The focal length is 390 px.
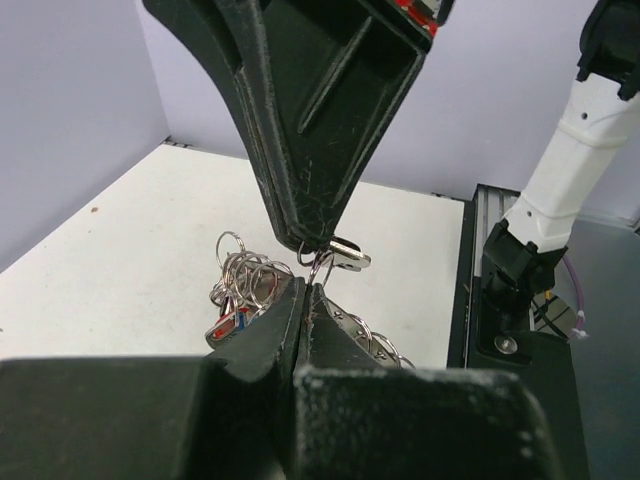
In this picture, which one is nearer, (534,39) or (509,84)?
(534,39)

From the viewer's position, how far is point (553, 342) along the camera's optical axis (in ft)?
1.770

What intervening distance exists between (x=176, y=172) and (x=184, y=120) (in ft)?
0.548

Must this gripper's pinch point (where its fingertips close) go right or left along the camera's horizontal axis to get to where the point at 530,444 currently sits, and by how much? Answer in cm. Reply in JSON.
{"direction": "right", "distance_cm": 2.1}

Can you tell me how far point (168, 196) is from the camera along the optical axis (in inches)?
30.66

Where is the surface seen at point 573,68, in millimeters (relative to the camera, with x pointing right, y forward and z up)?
(406, 617, 280)

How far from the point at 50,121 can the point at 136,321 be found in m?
0.389

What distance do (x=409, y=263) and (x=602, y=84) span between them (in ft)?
1.190

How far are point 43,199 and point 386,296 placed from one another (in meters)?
0.615

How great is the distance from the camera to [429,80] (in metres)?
0.698

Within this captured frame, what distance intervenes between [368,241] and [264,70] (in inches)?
22.96

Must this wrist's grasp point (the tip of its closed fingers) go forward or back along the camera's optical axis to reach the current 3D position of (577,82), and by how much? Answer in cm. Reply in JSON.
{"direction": "forward", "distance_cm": 22.3}

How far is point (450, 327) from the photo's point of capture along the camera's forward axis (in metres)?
0.561

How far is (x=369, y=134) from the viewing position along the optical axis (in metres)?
0.129

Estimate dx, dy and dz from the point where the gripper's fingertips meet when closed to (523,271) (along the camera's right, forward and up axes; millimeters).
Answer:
(258, 331, -16)

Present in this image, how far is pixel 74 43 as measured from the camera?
2.207 feet

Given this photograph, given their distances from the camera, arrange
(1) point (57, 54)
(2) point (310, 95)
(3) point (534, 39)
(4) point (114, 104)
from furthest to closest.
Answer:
(4) point (114, 104) > (1) point (57, 54) > (3) point (534, 39) > (2) point (310, 95)

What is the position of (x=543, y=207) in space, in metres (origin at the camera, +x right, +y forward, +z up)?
(0.252, 0.436, 0.041)

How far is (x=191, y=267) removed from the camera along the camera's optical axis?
64.0 centimetres

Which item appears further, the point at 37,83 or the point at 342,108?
the point at 37,83

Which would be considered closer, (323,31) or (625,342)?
(323,31)

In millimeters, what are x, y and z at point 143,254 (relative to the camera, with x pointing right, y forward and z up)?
(-294, 661, -17)

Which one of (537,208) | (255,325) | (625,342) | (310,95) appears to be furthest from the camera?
(625,342)

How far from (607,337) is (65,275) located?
82.2 cm

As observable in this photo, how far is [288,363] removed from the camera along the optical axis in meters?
0.074

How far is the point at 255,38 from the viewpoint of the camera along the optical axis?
11.7cm

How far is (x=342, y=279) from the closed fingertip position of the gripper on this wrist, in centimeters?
48.0
